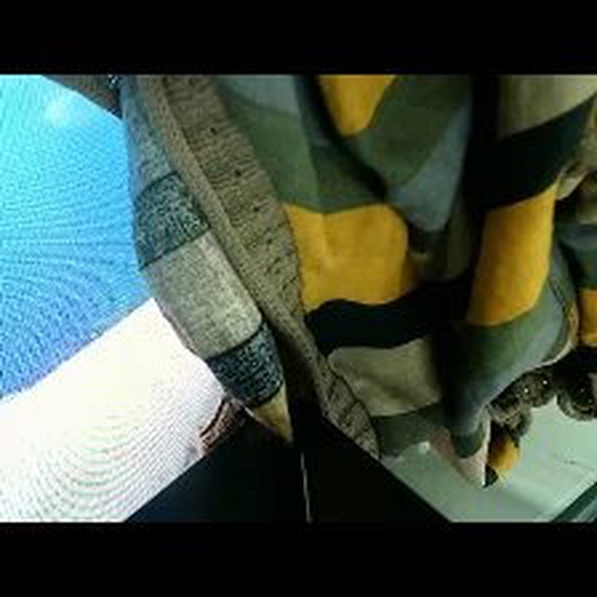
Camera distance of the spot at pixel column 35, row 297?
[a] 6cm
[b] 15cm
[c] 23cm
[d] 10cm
b

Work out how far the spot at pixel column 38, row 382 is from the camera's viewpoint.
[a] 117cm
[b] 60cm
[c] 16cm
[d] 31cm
c

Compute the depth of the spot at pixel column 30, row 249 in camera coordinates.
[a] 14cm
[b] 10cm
a

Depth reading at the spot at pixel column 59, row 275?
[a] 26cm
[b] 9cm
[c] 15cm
c

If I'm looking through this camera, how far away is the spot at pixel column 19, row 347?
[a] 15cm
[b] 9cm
a

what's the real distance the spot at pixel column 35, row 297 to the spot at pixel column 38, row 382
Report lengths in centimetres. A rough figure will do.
2cm

